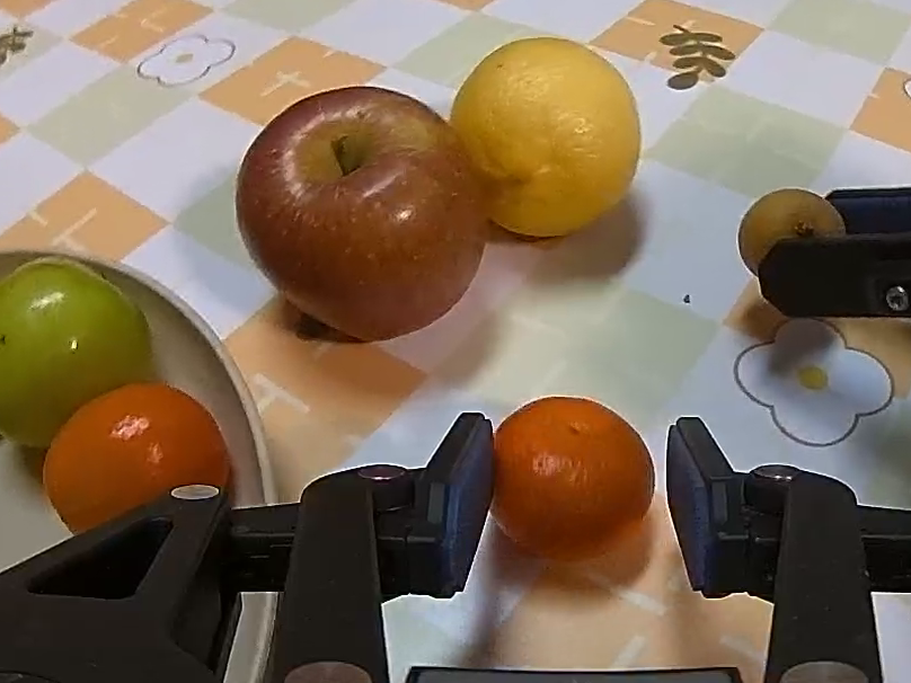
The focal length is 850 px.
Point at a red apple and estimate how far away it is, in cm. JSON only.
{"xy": [359, 228], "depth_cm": 18.9}
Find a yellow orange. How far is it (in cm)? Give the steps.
Position in the image: (545, 135)
Edge pixels: (514, 41), (587, 225)
Span in the image = √((587 - 514)² + (225 - 41)²) = 198 px
Actual span ≈ 5.5 cm
Depth = focal length · actual span / span in the image = 850 · 5.5 / 198 = 23.6 cm
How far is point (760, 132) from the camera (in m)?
0.296
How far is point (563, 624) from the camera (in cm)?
16.7
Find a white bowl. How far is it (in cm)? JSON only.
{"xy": [229, 378], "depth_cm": 17.8}
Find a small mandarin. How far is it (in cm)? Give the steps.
Position in the image: (573, 470)
Edge pixels: (571, 562), (576, 398)
Span in the image = √((576 - 571)² + (562 - 398)²) = 164 px
Actual span ≈ 3.1 cm
Depth = focal length · actual span / span in the image = 850 · 3.1 / 164 = 16.1 cm
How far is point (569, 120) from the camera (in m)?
0.221
